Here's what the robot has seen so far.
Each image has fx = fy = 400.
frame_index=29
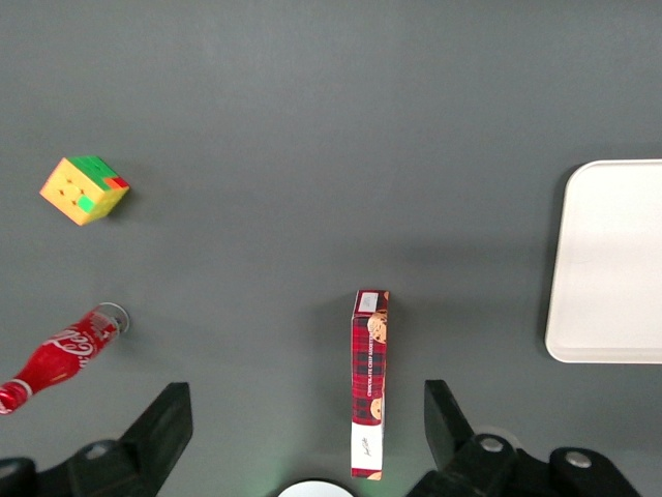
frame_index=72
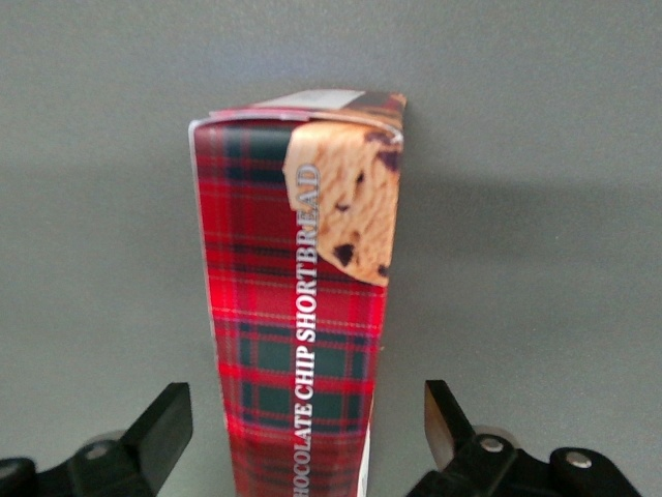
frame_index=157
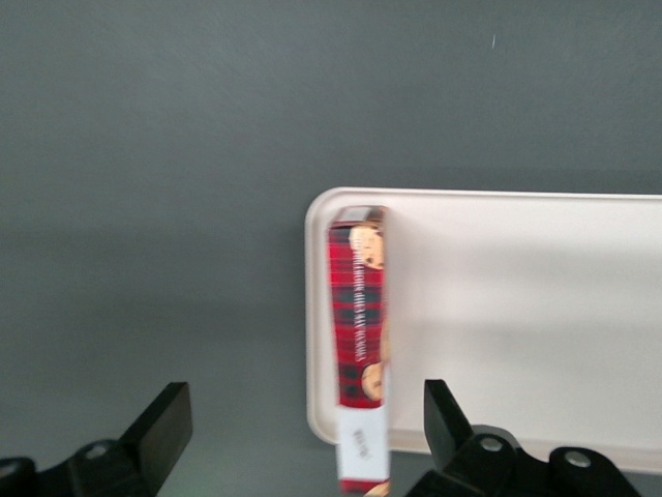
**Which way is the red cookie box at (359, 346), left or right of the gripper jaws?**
right

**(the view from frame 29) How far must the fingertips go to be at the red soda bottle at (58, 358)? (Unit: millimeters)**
413 mm

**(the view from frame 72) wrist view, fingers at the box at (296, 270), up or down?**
up

